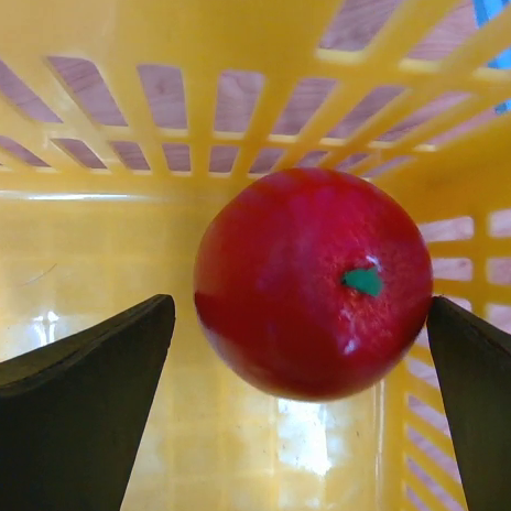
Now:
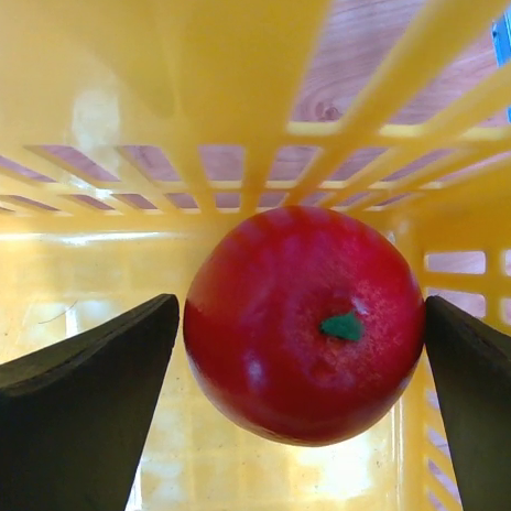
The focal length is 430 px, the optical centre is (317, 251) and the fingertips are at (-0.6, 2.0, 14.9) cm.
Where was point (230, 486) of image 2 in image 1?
[210, 457]
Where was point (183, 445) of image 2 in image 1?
[163, 416]
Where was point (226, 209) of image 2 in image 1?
[216, 174]
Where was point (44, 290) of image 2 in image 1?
[20, 252]
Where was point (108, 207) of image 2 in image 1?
[99, 164]
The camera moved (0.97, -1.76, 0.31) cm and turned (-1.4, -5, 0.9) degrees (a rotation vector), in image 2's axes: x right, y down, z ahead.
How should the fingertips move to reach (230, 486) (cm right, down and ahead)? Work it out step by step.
In image 1: (210, 457)
Lens distortion: small
With the camera's turn undone = (210, 457) rotated by (1.4, 5, -0.9) degrees = (253, 442)
Disparity in y = 442 - 486 = -44 px
Pixels from centre = 442 - 251 = 191 px
Depth = (focal length * move down - pixels from centre * move ahead) / disparity = (430 * (-1.76) - 191 * 0.31) / (-44) = (-756.8 - 59.21) / (-44) = -816.01 / (-44) = 18.5 cm
Right of the camera = (x - centre x) * depth / focal length = (230 - 317) * 18.5 / 430 = -3.7 cm
Down from the camera = (y - centre y) * depth / focal length = (486 - 251) * 18.5 / 430 = 10.1 cm
Offset = (right, down, depth) - fingertips = (-3.7, 10.1, 18.5) - (-0.6, 2.0, 14.9) = (-3.1, 8.1, 3.6) cm
Between the fingers? no
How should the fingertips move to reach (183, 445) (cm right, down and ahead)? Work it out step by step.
In image 1: (163, 416)
Lens distortion: small
With the camera's turn undone = (163, 416) rotated by (1.4, 5, -0.9) degrees = (208, 402)
Disparity in y = 402 - 445 = -43 px
Pixels from centre = 402 - 251 = 151 px
Depth = (focal length * move down - pixels from centre * move ahead) / disparity = (430 * (-1.76) - 151 * 0.31) / (-43) = (-756.8 - 46.81) / (-43) = -803.61 / (-43) = 18.7 cm
Right of the camera = (x - centre x) * depth / focal length = (183 - 317) * 18.7 / 430 = -5.8 cm
Down from the camera = (y - centre y) * depth / focal length = (445 - 251) * 18.7 / 430 = 8.4 cm
Offset = (right, down, depth) - fingertips = (-5.8, 8.4, 18.7) - (-0.6, 2.0, 14.9) = (-5.2, 6.4, 3.8) cm
Between the fingers? no
